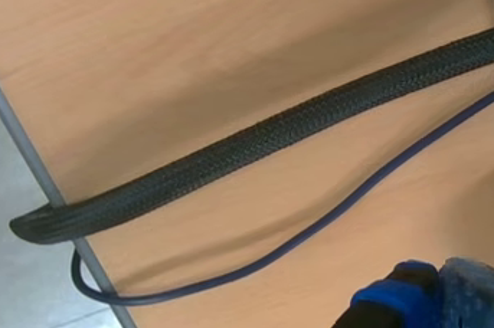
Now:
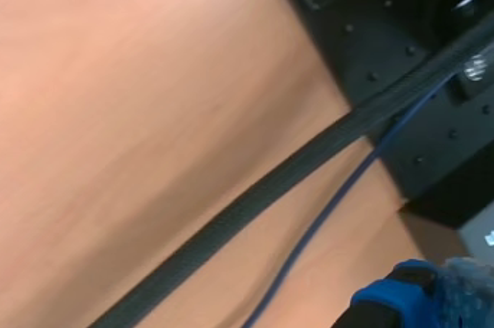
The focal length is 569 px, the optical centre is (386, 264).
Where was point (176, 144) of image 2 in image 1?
[296, 4]
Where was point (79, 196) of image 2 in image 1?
[175, 29]
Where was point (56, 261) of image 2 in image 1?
[131, 94]
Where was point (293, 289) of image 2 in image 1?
[370, 209]
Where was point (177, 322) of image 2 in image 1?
[238, 204]
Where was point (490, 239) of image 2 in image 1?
out of view
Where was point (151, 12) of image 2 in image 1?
out of view
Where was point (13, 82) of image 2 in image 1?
out of view
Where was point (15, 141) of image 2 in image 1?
out of view
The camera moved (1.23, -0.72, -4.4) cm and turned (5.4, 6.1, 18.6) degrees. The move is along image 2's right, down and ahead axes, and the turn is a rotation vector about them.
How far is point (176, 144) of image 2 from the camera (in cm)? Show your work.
Same point in image 1: (296, 4)
Lens distortion: small
Without the rotation = (296, 4) rotated by (-5.4, -6.1, -18.6) degrees = (168, 110)
Parallax in y = 110 - 144 = -34 px
Pixels from centre = 110 - 264 = -154 px
Depth = (focal length · move down - pixels from centre · move ahead) / parallax = (569 · (-0.72) - (-154) · (-4.4)) / (-34) = (-409.68 - 677.6) / (-34) = -1087.28 / (-34) = 32.0 cm
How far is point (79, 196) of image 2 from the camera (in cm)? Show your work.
Same point in image 1: (175, 29)
Lens distortion: small
Without the rotation = (175, 29) rotated by (-5.4, -6.1, -18.6) degrees = (53, 168)
Parallax in y = 168 - 196 = -28 px
Pixels from centre = 168 - 264 = -96 px
Depth = (focal length · move down - pixels from centre · move ahead) / parallax = (569 · (-0.72) - (-96) · (-4.4)) / (-28) = (-409.68 - 422.4) / (-28) = -832.08 / (-28) = 29.7 cm
